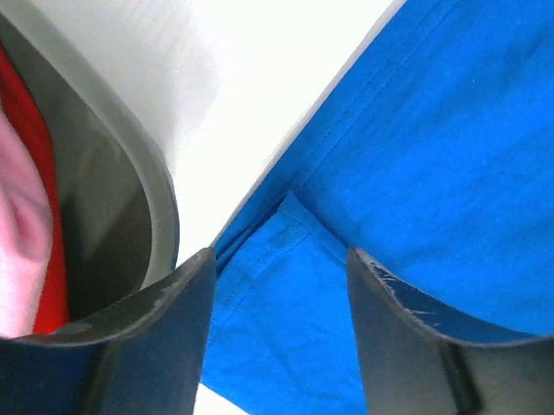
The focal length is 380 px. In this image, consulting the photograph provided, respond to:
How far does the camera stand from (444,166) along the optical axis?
0.612 ft

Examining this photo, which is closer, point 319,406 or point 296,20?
point 296,20

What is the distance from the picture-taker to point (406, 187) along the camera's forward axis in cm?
18.9

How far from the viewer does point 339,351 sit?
0.208 metres

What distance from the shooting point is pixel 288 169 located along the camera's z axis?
0.190 m

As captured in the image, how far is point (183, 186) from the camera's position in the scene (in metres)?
0.196

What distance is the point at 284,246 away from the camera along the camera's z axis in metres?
0.193

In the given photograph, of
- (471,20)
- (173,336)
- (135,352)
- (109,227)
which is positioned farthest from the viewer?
(109,227)

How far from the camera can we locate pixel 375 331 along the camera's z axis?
105mm

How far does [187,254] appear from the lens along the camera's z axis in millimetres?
204

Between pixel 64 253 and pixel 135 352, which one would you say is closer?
pixel 135 352

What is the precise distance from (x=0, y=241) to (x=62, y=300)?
0.042 metres

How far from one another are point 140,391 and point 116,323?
0.014 metres

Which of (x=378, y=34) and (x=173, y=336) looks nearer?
(x=173, y=336)

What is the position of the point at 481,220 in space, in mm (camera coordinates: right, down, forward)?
(105, 6, 191)

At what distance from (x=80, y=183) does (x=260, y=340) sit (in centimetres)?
12.5

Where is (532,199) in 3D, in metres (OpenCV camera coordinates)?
(0.130, -0.004, 0.187)

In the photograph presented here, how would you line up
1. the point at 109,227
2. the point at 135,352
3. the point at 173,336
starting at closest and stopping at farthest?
the point at 135,352 → the point at 173,336 → the point at 109,227

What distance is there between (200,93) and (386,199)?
0.106 meters

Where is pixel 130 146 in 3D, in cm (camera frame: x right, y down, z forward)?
(-5.0, -2.1, 13.0)

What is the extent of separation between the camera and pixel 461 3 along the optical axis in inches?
6.66

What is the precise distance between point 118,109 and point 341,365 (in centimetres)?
17.2

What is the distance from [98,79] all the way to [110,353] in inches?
3.86
